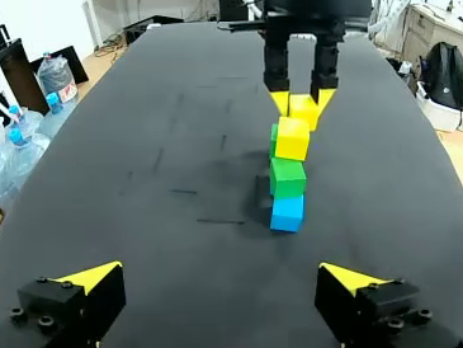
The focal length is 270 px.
- What would you say the width of the yellow cube located at (292, 131) is?
[1] 1.8 cm
[2] 3.1 cm
[3] 1.0 cm
- 2
